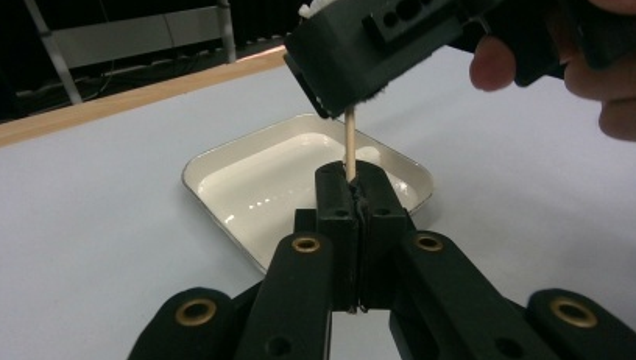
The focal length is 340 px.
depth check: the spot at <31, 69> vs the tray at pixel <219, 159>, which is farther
The spot at <31, 69>
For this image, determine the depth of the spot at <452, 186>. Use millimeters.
~279 millimeters
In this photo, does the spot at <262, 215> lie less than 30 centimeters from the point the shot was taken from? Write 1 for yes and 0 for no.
1
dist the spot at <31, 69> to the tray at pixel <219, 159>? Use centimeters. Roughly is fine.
~191 centimeters
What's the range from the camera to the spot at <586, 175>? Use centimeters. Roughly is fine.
~29 centimeters
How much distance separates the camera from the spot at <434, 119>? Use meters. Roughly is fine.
~0.36 meters
